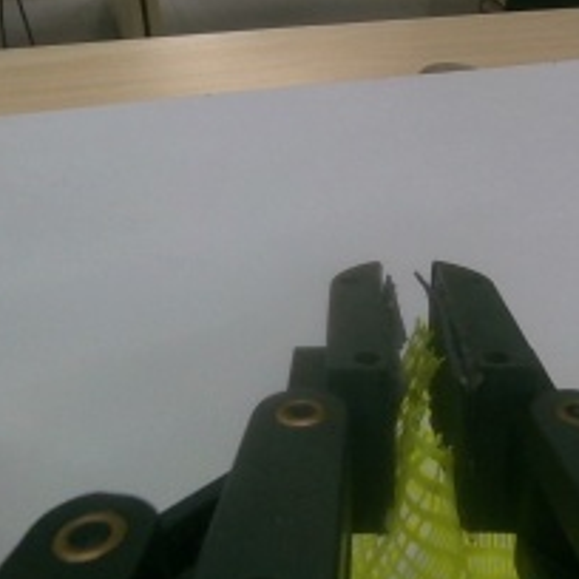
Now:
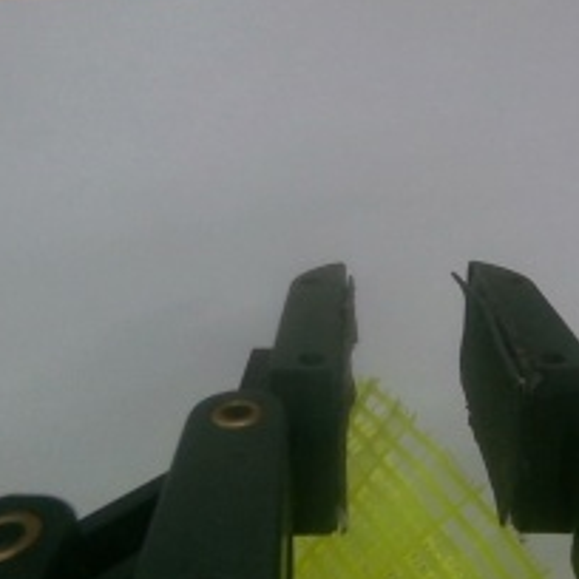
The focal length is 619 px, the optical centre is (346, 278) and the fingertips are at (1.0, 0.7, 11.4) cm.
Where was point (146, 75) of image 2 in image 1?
[227, 167]
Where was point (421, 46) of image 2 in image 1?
[462, 136]
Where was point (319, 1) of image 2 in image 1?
[374, 99]
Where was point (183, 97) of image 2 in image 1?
[257, 185]
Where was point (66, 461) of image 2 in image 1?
[166, 470]
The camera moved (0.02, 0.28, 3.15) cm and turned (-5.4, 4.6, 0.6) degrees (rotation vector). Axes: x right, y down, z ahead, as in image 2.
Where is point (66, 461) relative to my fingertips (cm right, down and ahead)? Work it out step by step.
Match in image 1: (166, 470)
Lens distortion: small
With the camera's turn undone = (166, 470) rotated by (5.4, -4.6, -0.6) degrees = (118, 414)
Disparity in x = 118 - 66 = 52 px
Pixels from centre = 118 - 346 = -228 px
Depth = (focal length * move right - pixels from centre * move ahead) / disparity = (619 * 0.02 - (-228) * 3.15) / 52 = (12.38 - (-718.2)) / 52 = 730.58 / 52 = 14.0 cm
Right of the camera = (x - centre x) * depth / focal length = (66 - 346) * 14.0 / 619 = -6.3 cm
Down from the camera = (y - centre y) * depth / focal length = (461 - 278) * 14.0 / 619 = 4.1 cm
From the fingertips = (right, down, depth) - fingertips = (-6.3, 4.1, 14.0) - (1.0, 0.7, 11.4) = (-7.3, 3.4, 2.6) cm
Between the fingers? no
